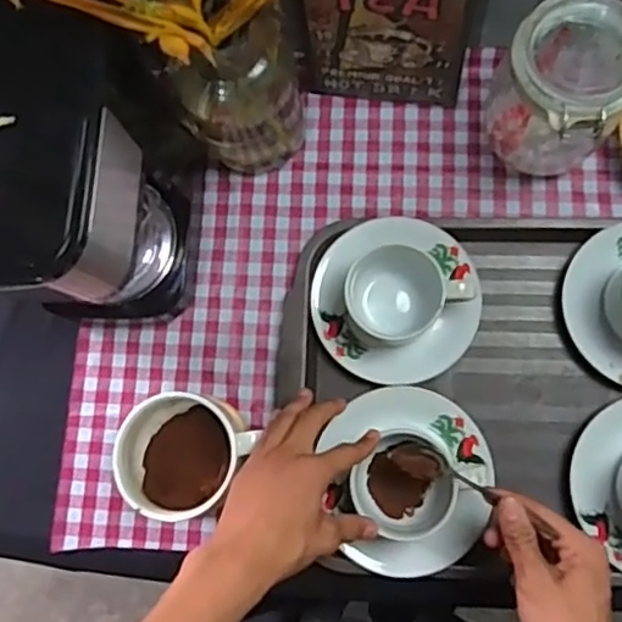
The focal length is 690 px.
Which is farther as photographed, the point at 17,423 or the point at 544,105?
the point at 17,423

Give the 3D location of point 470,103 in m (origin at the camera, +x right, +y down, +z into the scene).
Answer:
(0.154, -0.202, 0.644)

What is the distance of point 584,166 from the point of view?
0.624m

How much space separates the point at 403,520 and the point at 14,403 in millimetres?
367

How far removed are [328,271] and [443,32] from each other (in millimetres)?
226

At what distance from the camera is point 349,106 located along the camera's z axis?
2.153 feet

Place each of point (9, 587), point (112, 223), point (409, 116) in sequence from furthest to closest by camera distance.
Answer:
point (9, 587), point (409, 116), point (112, 223)

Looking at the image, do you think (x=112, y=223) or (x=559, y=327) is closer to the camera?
(x=112, y=223)

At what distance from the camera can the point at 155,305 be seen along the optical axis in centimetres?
62.4

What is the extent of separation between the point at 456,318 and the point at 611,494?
18.8cm

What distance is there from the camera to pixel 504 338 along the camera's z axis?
24.19 inches

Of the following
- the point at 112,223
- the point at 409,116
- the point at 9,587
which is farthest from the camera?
the point at 9,587

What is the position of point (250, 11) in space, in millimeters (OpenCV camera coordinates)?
(-40, -200, 443)

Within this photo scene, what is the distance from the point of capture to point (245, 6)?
440mm

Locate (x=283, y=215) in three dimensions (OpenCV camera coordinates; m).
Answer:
(-0.026, -0.092, 0.651)

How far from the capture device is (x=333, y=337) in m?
0.610

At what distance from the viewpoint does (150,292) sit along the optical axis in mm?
599

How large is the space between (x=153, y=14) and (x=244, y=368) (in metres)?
0.323

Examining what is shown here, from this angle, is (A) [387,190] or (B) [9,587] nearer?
(A) [387,190]

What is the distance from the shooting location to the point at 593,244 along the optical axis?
1.936ft

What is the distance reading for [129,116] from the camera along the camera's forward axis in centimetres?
52.6

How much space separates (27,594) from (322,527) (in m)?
1.013

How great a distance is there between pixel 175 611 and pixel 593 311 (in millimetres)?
403
